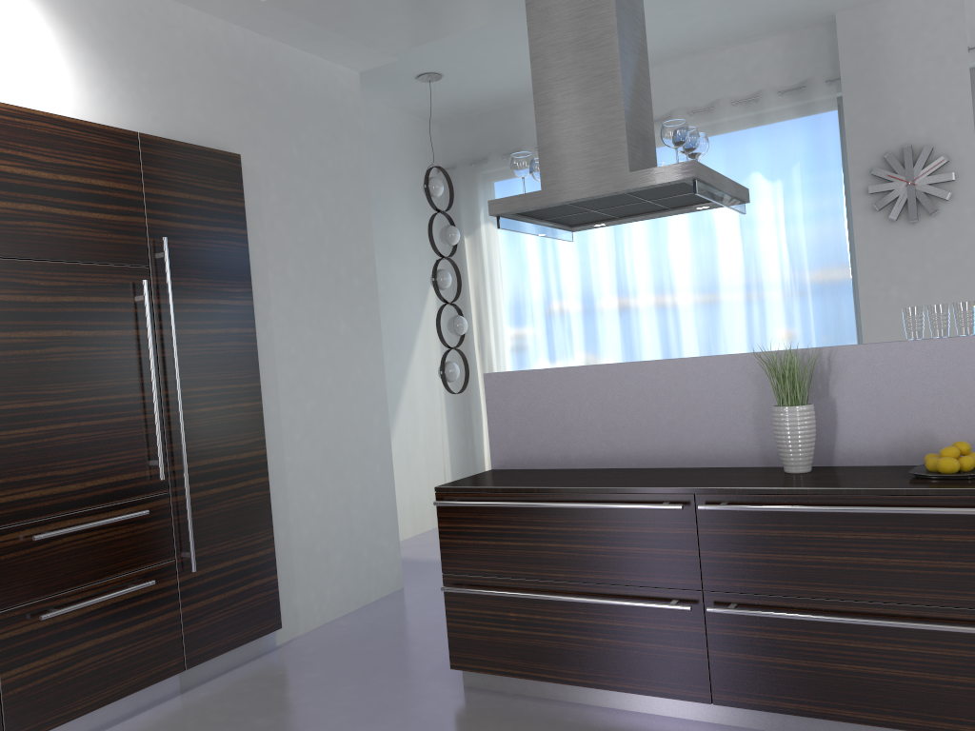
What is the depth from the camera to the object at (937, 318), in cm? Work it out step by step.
Edges: (938, 303), (938, 337)
Physical size across the line of sight ≈ 12.0 cm
Apparent size = 337 − 303 = 34 px
Focal length ≈ 840 px
Distance = focal length × physical size / apparent size = 840 × 12.0 / 34 = 296.5 cm
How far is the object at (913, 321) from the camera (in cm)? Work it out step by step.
Edges: (913, 306), (913, 339)
Physical size across the line of sight ≈ 12.0 cm
Apparent size = 339 − 306 = 33 px
Distance = focal length × physical size / apparent size = 840 × 12.0 / 33 = 305.5 cm
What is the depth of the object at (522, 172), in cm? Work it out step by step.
Edges: (529, 152), (523, 192)
Physical size across the line of sight ≈ 19.7 cm
Apparent size = √((529 − 523)² + (192 − 152)²) = 40 px
Distance = focal length × physical size / apparent size = 840 × 19.7 / 40 = 413.7 cm
